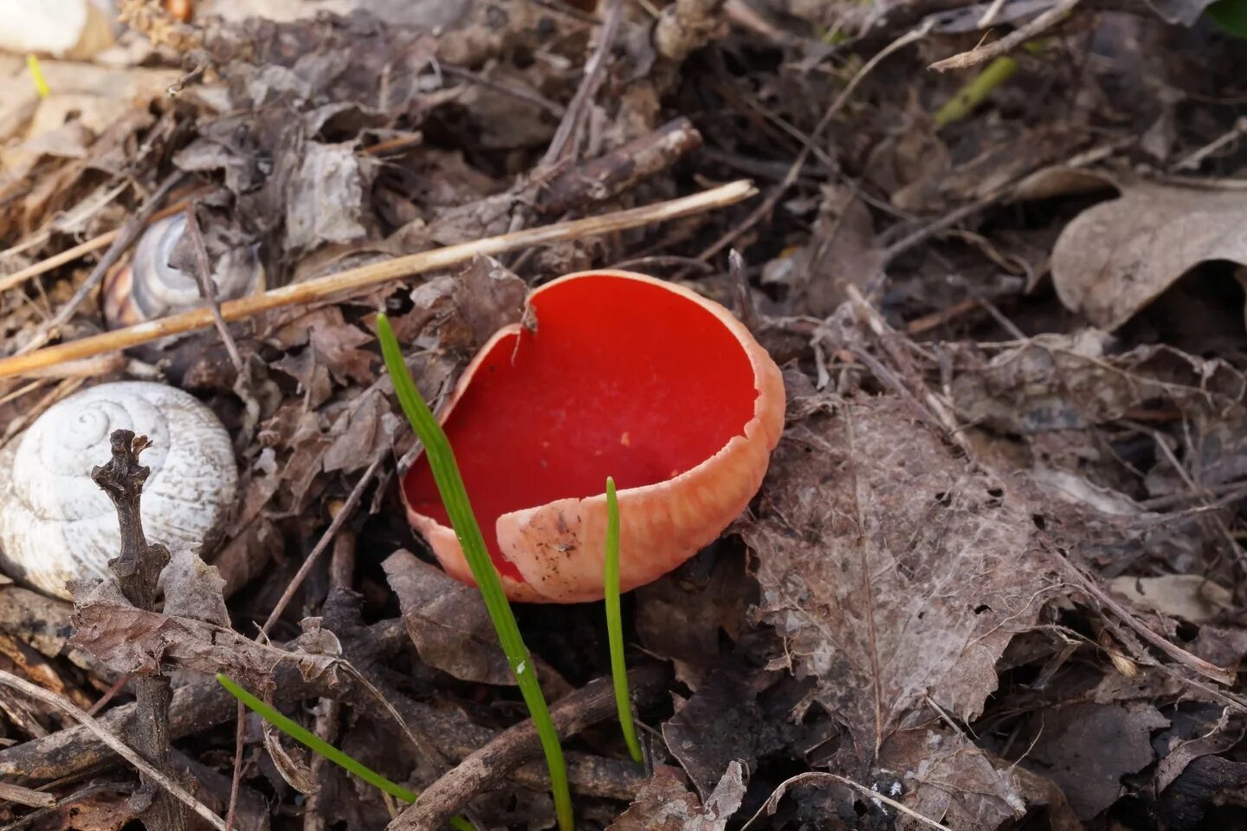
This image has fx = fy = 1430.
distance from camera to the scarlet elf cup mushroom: 16.2 cm
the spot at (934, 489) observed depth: 14.8 cm
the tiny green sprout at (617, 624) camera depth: 12.7 cm
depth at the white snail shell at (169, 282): 17.2 cm
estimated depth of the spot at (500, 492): 16.0 cm
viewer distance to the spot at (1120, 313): 17.6 cm
